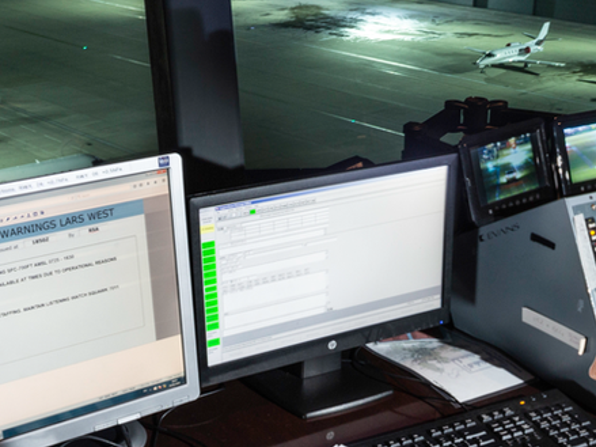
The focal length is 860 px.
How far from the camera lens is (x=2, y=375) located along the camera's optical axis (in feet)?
4.07

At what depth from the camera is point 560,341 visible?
1.60 m

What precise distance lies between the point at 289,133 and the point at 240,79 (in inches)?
59.3

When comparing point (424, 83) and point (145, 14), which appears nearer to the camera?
point (145, 14)

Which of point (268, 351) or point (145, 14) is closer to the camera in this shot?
point (268, 351)

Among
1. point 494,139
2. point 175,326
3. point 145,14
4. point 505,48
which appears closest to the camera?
point 175,326

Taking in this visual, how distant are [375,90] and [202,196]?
11.5 feet

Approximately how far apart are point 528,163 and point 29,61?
78.2 inches

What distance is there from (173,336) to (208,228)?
7.3 inches

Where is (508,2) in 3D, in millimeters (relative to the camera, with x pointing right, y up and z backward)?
(1195, 1253, -5007)

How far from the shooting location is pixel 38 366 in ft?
4.16

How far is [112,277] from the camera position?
131 cm

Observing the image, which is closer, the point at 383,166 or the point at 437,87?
the point at 383,166

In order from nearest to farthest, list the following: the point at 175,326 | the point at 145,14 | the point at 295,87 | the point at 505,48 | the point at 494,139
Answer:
the point at 175,326 → the point at 494,139 → the point at 145,14 → the point at 295,87 → the point at 505,48

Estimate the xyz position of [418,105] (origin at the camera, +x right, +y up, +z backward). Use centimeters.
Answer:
(67, 65, -486)

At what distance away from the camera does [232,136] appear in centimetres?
239

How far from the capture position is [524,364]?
1.70m

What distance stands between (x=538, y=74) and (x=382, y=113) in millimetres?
1658

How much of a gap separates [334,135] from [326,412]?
3.15 meters

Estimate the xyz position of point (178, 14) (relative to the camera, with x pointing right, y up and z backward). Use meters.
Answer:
(-0.30, 0.53, -2.21)

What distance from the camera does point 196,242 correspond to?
1.39 metres

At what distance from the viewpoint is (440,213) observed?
5.33 feet

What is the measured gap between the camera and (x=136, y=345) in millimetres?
1356
